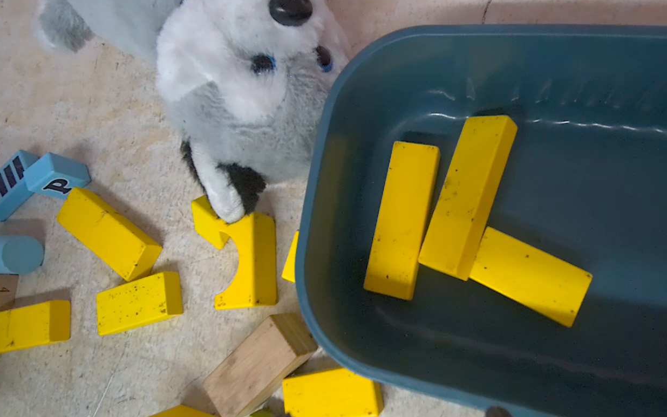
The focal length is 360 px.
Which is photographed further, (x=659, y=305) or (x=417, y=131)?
(x=417, y=131)

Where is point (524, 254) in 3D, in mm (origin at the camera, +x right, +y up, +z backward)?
(107, -24, -186)

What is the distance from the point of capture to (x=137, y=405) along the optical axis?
11.04 inches

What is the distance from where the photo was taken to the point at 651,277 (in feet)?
0.565

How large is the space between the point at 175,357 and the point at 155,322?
0.028m

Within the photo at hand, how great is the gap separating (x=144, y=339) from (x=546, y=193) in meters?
0.299

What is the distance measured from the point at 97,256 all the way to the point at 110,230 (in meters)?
0.036

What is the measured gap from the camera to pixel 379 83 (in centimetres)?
20.9

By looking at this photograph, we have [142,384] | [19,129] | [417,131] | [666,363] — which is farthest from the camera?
[19,129]

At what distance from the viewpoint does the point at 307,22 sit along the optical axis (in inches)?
7.65

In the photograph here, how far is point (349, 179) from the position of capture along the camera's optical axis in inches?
8.69

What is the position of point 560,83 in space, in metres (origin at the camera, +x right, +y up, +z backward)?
(0.121, 0.062, -0.182)

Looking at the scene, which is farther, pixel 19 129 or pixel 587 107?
pixel 19 129

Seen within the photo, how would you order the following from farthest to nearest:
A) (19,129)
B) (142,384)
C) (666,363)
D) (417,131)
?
(19,129) > (142,384) > (417,131) > (666,363)

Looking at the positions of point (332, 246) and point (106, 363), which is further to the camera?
point (106, 363)

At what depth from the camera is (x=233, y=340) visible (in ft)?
0.863

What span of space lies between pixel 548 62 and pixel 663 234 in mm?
109

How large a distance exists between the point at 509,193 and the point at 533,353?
88mm

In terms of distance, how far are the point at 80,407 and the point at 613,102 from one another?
41.0 centimetres

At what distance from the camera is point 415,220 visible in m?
0.214

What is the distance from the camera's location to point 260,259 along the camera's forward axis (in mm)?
244

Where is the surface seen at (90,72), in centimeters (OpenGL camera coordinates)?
(-21.4, 11.3, -37.3)

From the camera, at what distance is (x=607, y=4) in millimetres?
217
